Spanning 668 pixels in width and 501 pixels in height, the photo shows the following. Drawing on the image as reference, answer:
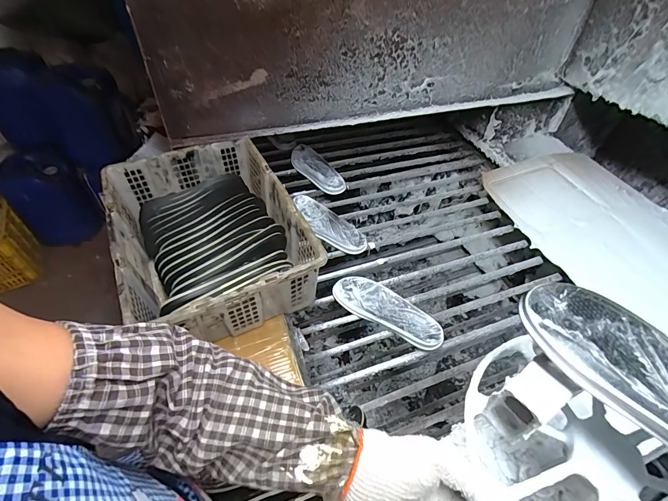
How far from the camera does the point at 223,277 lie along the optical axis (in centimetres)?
68.9

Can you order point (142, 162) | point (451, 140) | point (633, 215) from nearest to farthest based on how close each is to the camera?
point (142, 162) → point (633, 215) → point (451, 140)

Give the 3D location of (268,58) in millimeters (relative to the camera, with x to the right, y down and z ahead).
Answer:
(-151, -444, 795)

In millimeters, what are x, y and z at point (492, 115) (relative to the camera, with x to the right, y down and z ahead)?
(552, -469, 1202)

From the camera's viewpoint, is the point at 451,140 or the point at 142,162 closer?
the point at 142,162

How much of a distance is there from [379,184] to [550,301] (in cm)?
89.3

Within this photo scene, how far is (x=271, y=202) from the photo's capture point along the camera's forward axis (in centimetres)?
85.4

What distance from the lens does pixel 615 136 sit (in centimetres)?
147.1

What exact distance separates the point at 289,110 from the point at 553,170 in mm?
876

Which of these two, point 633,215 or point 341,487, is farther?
point 633,215

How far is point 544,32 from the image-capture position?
40.92 inches

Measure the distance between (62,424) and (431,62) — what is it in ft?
3.58

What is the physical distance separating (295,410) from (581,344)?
27.8cm

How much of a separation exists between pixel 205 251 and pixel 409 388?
51.5 cm

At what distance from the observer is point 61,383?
0.24m

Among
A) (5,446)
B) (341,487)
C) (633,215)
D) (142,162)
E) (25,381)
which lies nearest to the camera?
(5,446)

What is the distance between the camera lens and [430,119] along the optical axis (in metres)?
1.41

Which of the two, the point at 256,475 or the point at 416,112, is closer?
the point at 256,475

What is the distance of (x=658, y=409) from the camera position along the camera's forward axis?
276 mm

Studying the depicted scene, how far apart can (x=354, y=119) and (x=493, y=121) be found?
55.7 centimetres

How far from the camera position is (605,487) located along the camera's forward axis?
1.119ft

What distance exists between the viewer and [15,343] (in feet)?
0.74

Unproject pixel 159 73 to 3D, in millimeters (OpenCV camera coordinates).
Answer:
(-386, -393, 764)
